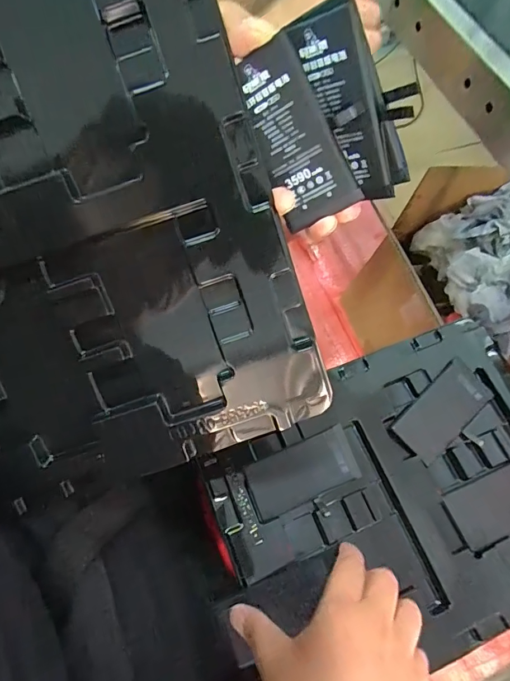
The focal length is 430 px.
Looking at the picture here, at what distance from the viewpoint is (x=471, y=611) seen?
0.999 ft

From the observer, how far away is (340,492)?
0.34m

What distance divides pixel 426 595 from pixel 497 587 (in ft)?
0.17

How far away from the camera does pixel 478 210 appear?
2.843 feet

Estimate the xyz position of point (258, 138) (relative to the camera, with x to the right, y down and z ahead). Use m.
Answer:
(0.002, -0.103, 0.220)

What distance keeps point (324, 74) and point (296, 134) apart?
0.094ft

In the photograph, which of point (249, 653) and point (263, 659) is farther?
point (249, 653)

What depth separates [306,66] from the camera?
199mm

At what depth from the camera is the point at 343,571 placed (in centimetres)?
26.9

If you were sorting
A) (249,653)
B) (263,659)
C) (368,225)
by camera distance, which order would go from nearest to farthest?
(263,659) → (249,653) → (368,225)

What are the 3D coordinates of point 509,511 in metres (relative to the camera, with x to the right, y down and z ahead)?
(0.200, 0.134, 0.337)

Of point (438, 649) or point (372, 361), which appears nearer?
point (438, 649)

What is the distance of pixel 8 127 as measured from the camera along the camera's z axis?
0.20 m

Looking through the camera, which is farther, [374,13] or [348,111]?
[374,13]

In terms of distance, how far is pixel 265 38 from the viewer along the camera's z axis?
7.75 inches

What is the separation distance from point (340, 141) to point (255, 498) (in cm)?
24.9

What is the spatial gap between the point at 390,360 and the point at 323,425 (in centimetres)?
8.9

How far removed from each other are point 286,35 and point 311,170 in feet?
0.20

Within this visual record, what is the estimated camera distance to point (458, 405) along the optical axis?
0.36m

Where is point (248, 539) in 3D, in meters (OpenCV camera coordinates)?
(-0.005, 0.147, 0.316)

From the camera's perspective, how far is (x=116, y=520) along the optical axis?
27.4 centimetres

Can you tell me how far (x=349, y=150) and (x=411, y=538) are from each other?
0.926 feet

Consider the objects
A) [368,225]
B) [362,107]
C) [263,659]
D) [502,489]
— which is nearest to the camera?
[362,107]
